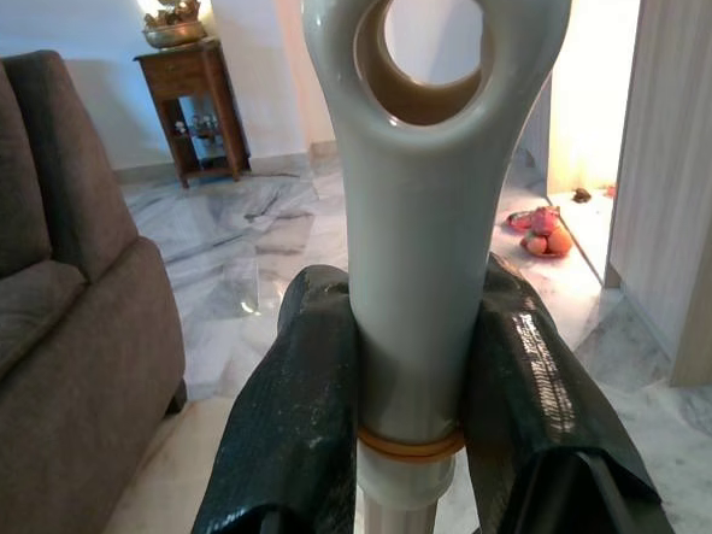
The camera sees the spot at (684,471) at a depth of 85 centimetres.
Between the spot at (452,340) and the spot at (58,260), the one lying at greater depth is the spot at (58,260).
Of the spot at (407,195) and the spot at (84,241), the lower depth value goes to the spot at (407,195).
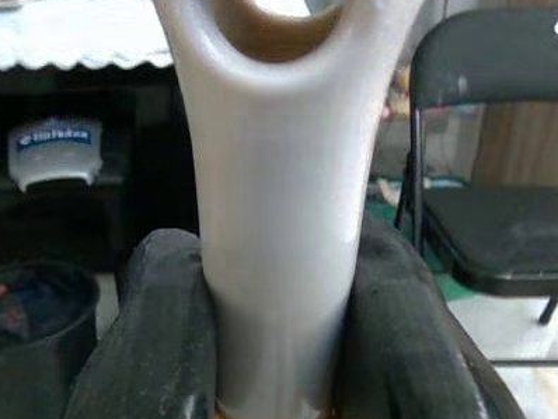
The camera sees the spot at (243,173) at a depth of 7 centimetres.
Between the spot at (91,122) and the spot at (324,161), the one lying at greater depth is the spot at (91,122).
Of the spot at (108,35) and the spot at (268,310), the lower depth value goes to the spot at (268,310).
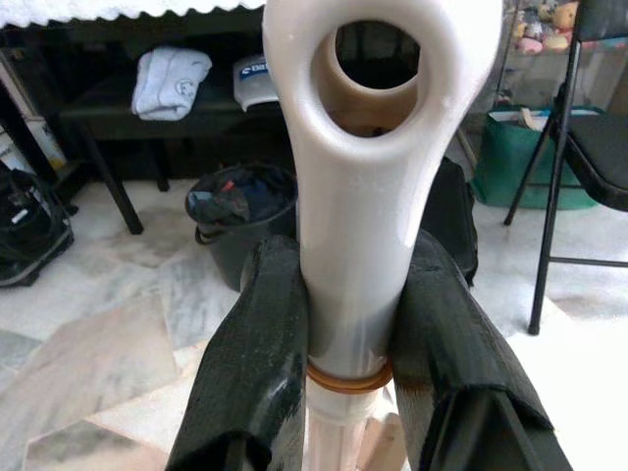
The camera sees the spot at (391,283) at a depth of 7 centimetres.
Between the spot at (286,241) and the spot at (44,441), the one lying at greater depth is the spot at (44,441).
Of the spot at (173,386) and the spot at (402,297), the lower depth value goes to the spot at (402,297).
